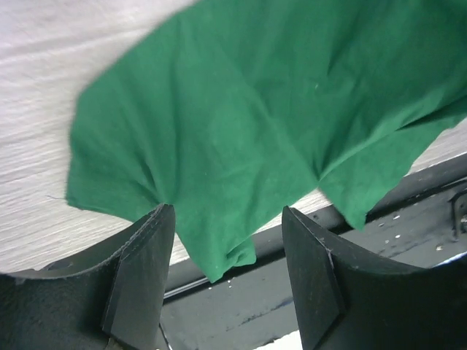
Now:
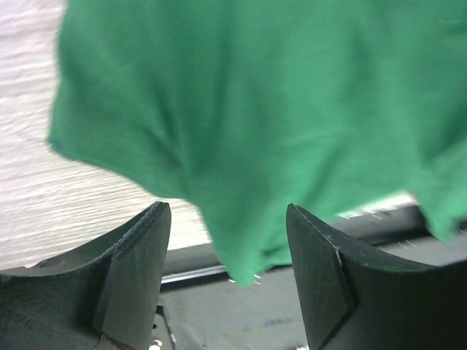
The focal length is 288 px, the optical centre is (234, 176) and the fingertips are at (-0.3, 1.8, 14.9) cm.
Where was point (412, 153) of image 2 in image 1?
[305, 168]
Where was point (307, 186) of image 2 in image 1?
[246, 201]
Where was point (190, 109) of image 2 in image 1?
[161, 162]
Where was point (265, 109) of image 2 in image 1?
[208, 156]
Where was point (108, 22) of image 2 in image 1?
[103, 119]
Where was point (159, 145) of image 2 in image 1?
[143, 190]
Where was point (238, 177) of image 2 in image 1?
[199, 203]
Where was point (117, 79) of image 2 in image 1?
[109, 151]
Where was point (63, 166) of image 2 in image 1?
[74, 216]
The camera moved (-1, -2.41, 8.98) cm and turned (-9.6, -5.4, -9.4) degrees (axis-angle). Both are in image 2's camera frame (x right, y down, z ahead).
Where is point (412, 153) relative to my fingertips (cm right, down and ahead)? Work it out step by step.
In image 1: (305, 168)
Lens distortion: small
Without the rotation = (305, 168) rotated by (9.6, 5.4, 9.4) degrees = (340, 133)
Parallax in x = 340 - 412 = -72 px
Pixels from centre = 340 - 234 = 106 px
Depth = (focal length * move right - pixels from centre * move ahead) / parallax = (288 * (-1) - 106 * 8.98) / (-72) = (-288 - 951.88) / (-72) = -1239.88 / (-72) = 17.2 cm
Right of the camera ~ 10.8 cm
Down from the camera ~ -1.4 cm
From the fingertips = (right, down, depth) - fingertips = (10.8, -1.4, 17.2) - (-0.3, 1.8, 14.9) = (11.1, -3.2, 2.3) cm
Is that point where the fingertips would close? no
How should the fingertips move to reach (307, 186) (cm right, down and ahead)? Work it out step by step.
In image 1: (246, 201)
Lens distortion: small
Without the rotation = (246, 201) rotated by (9.6, 5.4, 9.4) degrees = (273, 157)
Parallax in x = 273 - 307 = -34 px
Pixels from centre = 273 - 234 = 39 px
Depth = (focal length * move right - pixels from centre * move ahead) / parallax = (288 * (-1) - 39 * 8.98) / (-34) = (-288 - 350.22) / (-34) = -638.22 / (-34) = 18.8 cm
Right of the camera = (x - centre x) * depth / focal length = (307 - 234) * 18.8 / 288 = 4.8 cm
Down from the camera = (y - centre y) * depth / focal length = (186 - 176) * 18.8 / 288 = 0.7 cm
From the fingertips = (right, down, depth) - fingertips = (4.8, 0.7, 18.8) - (-0.3, 1.8, 14.9) = (5.1, -1.1, 3.9) cm
Is that point where the fingertips would close? no
